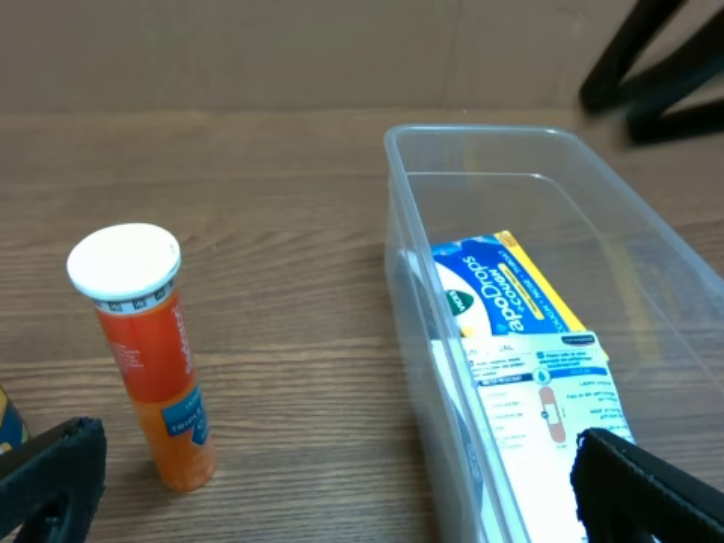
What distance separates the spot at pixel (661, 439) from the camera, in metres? 0.274
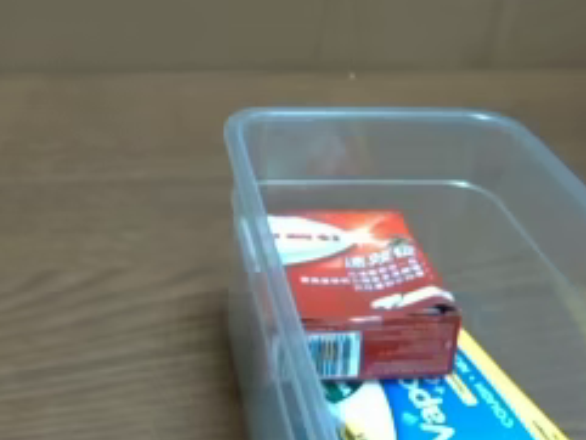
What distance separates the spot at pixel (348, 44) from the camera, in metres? 0.646
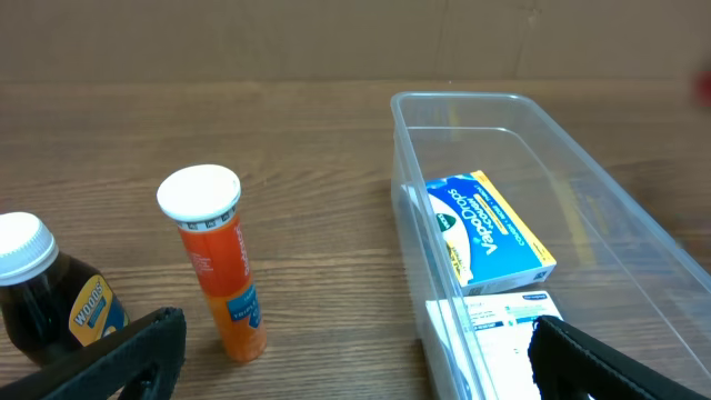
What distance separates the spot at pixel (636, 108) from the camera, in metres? 0.566
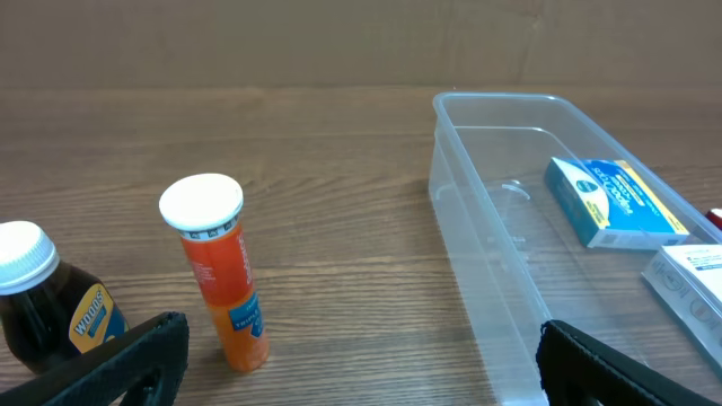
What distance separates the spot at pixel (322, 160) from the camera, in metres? 0.426
